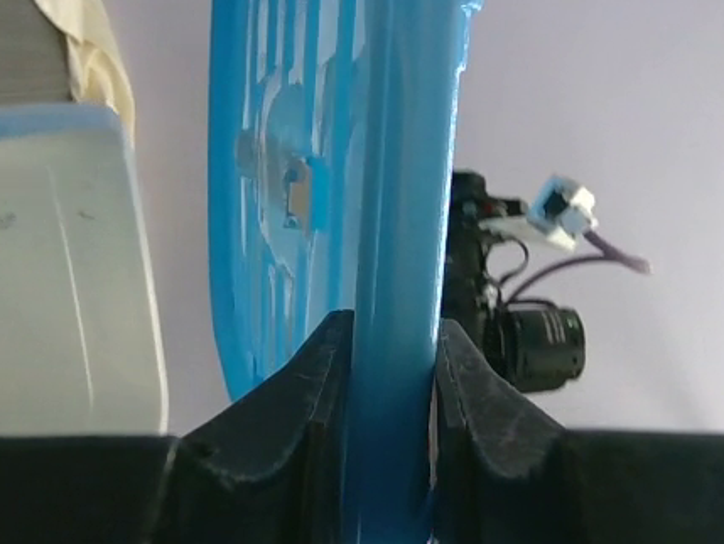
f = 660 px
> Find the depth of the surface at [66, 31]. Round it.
Estimated at 0.76 m.
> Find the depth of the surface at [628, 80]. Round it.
Estimated at 0.89 m.
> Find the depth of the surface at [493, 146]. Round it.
Estimated at 0.91 m.
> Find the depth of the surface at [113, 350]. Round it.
Estimated at 0.46 m.
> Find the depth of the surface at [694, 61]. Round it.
Estimated at 0.89 m.
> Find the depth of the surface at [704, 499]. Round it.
Estimated at 0.03 m.
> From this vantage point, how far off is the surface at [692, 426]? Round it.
Looks like 1.06 m.
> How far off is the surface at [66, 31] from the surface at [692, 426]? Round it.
Roughly 1.07 m.
